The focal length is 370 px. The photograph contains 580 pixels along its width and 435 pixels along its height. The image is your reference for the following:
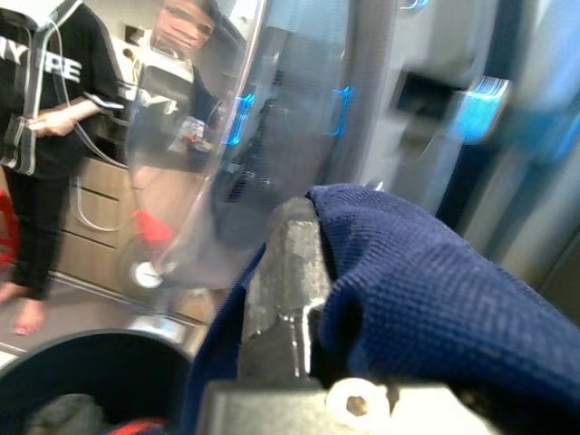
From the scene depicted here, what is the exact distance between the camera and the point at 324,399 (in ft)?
0.186

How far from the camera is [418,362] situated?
60 mm

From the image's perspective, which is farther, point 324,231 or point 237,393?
point 324,231

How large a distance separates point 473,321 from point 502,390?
1.1 cm

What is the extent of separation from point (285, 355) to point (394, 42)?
0.148 m

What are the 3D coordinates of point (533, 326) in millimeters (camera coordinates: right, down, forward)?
(40, 19, 60)

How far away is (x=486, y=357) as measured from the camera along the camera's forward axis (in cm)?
5.7

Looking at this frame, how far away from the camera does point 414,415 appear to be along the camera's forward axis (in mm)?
55

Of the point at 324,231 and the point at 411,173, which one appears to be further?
the point at 411,173

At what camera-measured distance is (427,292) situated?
0.064m

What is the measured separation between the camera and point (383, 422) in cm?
5.4

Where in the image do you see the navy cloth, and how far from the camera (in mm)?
(427,299), 63 mm

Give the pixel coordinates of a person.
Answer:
(45, 137)

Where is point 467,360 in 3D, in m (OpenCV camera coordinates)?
(0.028, 0.023, 0.057)

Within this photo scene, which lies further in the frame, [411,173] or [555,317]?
[411,173]

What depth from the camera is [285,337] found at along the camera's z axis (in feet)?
0.227

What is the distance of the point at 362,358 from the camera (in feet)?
0.212

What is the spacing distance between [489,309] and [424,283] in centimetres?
1.1
